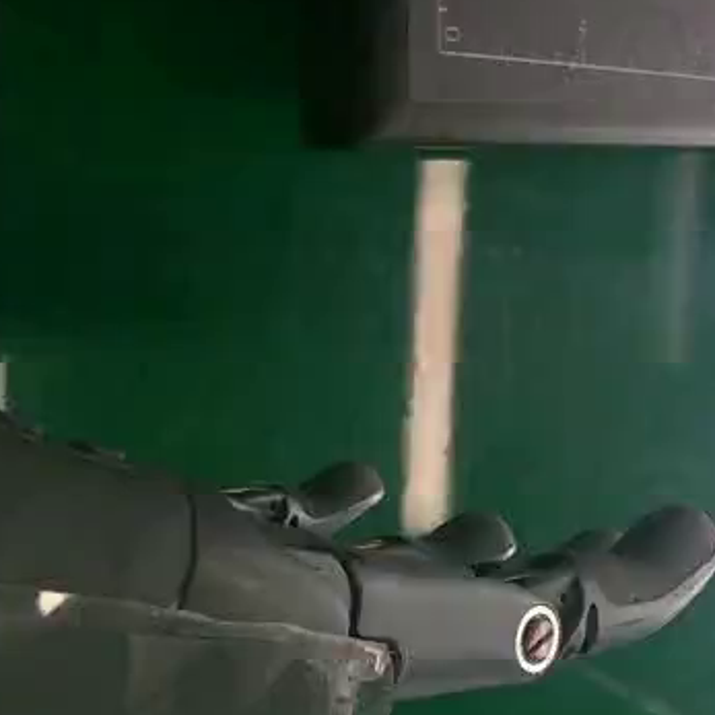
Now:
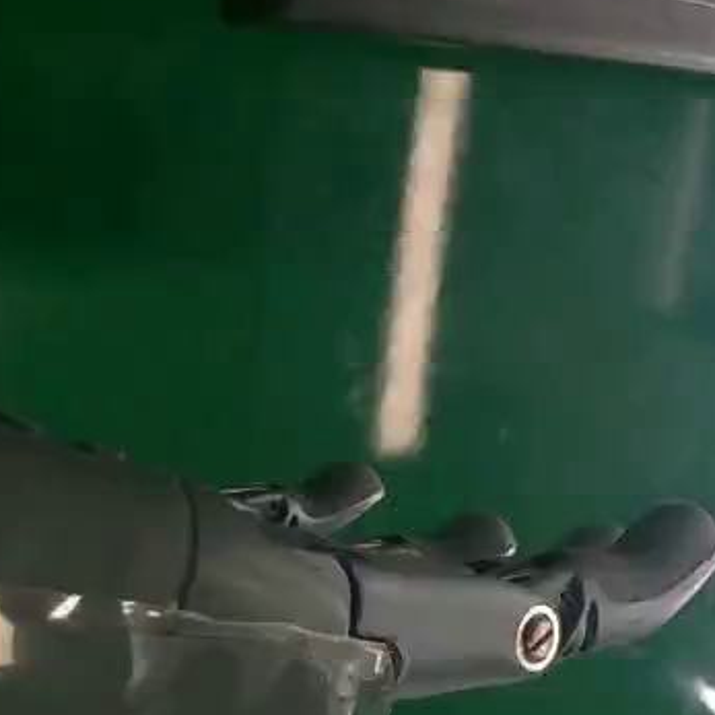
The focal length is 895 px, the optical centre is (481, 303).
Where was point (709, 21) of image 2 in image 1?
out of view
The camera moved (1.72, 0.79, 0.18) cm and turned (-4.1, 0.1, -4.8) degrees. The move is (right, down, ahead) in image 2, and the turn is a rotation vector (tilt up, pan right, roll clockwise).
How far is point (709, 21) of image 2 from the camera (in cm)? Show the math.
Match in image 1: out of view, so can't triangulate
Estimated depth ≈ 22.1 cm
